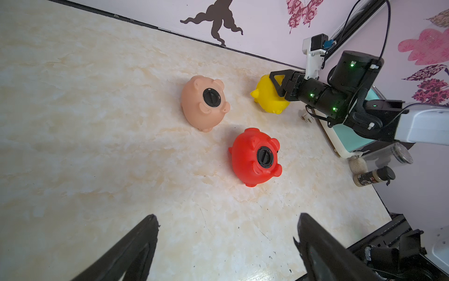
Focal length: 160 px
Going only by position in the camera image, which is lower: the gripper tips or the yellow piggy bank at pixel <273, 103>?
In the camera image, the gripper tips appear lower than the yellow piggy bank at pixel <273, 103>.
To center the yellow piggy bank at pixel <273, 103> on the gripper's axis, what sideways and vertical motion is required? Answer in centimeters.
The gripper should go 14.0cm right and 4.5cm down.
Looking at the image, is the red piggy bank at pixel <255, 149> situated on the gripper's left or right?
Right!
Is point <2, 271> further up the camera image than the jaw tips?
No.
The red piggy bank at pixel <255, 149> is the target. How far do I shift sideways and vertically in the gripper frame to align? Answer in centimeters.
It's 5.9cm right and 8.2cm down in the gripper's frame.
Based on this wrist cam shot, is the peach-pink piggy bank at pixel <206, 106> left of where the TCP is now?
Yes.
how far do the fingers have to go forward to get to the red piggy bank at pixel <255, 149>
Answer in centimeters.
Approx. 20.9cm.
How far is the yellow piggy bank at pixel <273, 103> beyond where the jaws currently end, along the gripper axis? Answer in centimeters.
38.6cm or so.
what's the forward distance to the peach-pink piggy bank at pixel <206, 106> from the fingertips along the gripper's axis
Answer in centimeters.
About 25.5cm.
